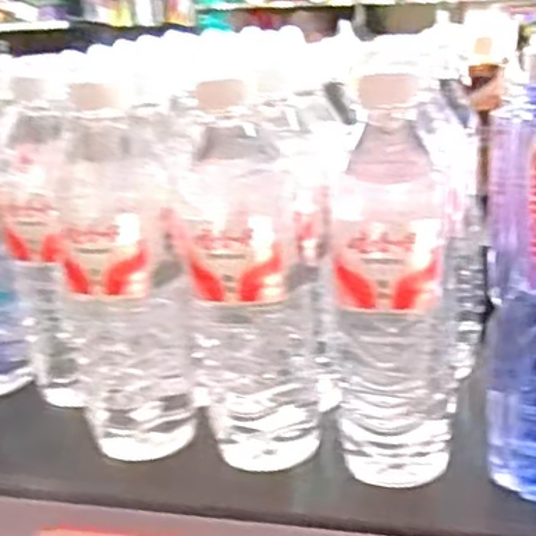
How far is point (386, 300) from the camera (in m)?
0.42
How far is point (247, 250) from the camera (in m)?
0.44
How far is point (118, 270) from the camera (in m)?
0.46
